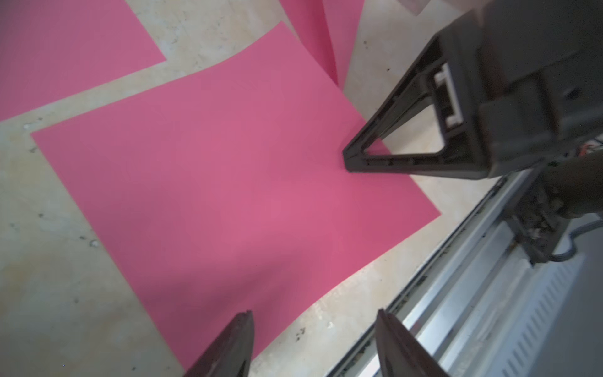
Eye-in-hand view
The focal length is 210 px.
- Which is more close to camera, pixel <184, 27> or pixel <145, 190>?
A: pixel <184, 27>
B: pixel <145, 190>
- B: pixel <145, 190>
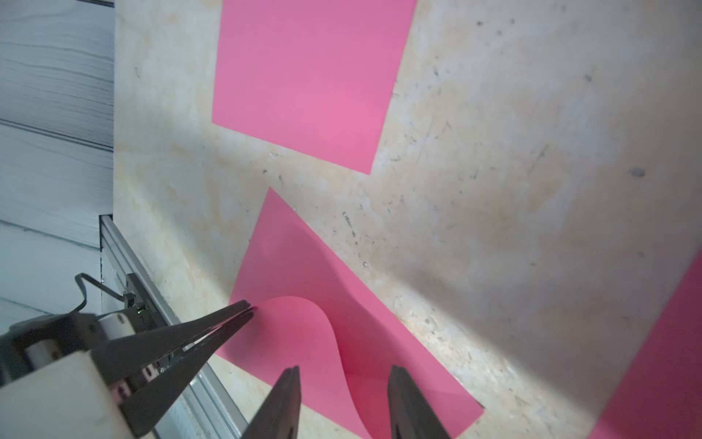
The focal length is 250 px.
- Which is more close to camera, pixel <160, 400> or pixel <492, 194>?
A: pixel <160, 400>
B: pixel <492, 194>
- B: pixel <492, 194>
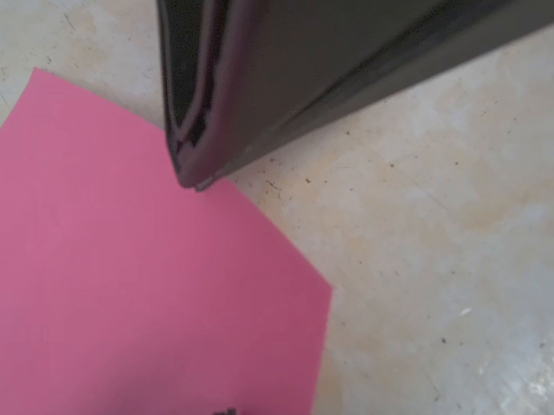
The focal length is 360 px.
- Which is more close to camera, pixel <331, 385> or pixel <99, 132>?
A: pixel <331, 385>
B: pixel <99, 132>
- A: pixel <331, 385>
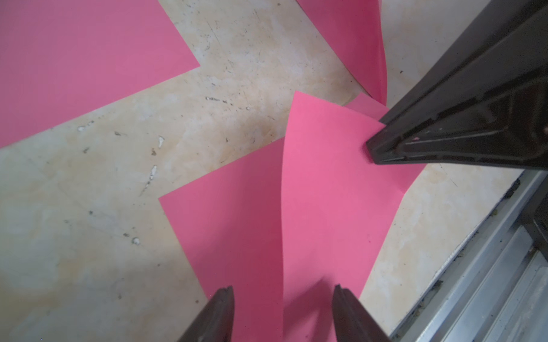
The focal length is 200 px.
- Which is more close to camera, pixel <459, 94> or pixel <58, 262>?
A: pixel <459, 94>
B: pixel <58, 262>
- A: pixel <459, 94>
